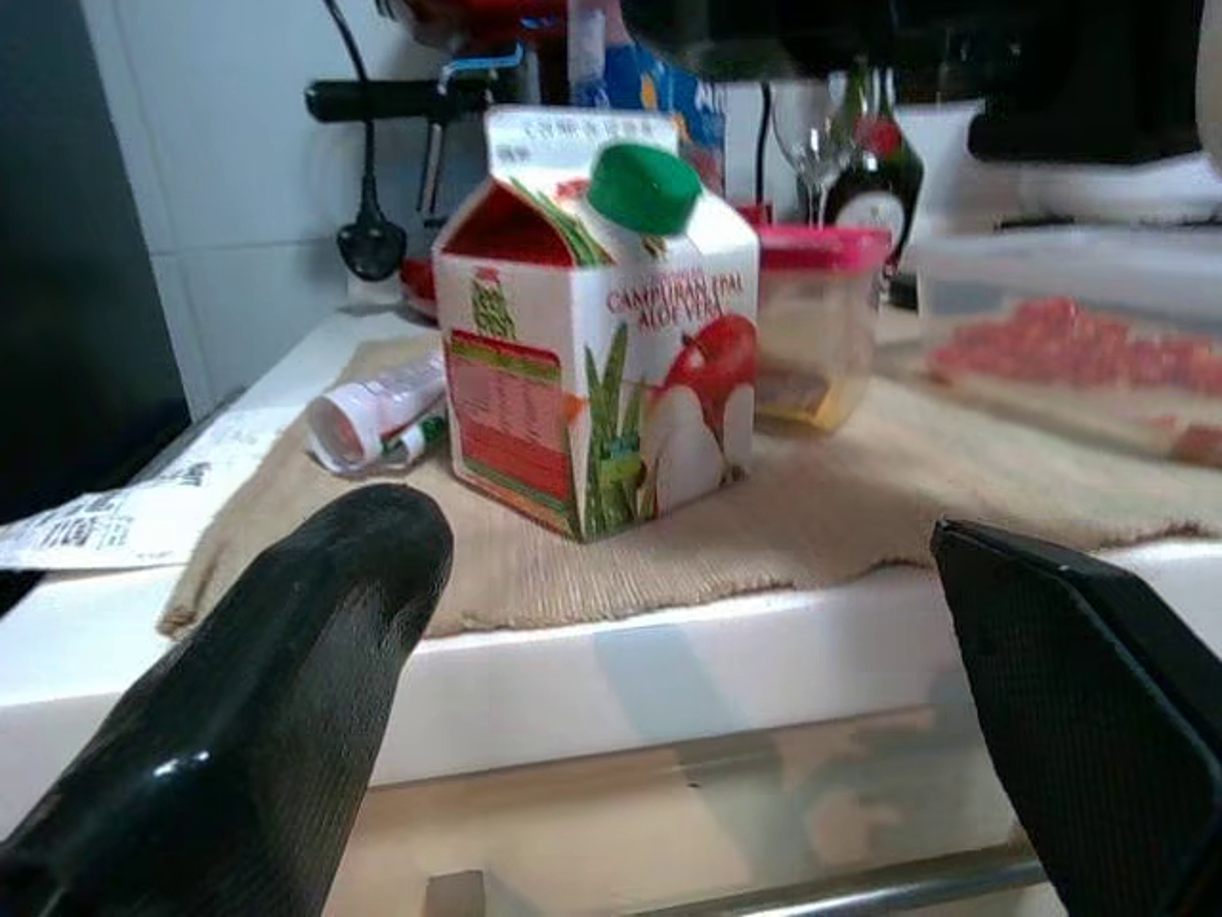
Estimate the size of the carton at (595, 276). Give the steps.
Real span: about 11.8 cm
Opposite edges: (590, 539), (599, 112)
Span in pixels = sqrt((599 - 590)^2 + (539 - 112)^2) = 427 px
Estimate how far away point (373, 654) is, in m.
0.080
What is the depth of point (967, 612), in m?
0.094
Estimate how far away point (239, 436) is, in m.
0.295
